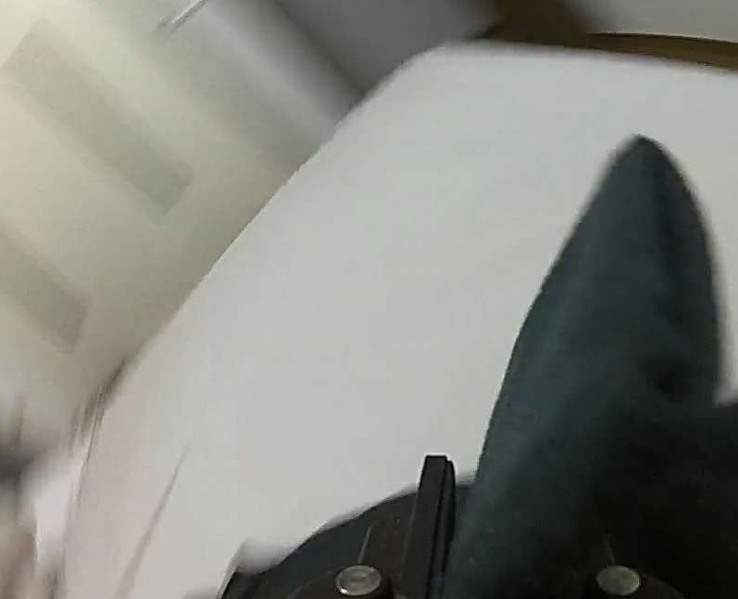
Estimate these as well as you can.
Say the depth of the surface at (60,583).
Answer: Around 0.973 metres.
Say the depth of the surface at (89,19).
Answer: Around 2.095 metres.
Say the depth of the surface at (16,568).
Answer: Around 0.911 metres.
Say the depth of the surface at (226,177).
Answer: Around 2.630 metres.
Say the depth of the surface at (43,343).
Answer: Around 2.527 metres.
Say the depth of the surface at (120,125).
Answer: Around 2.332 metres.
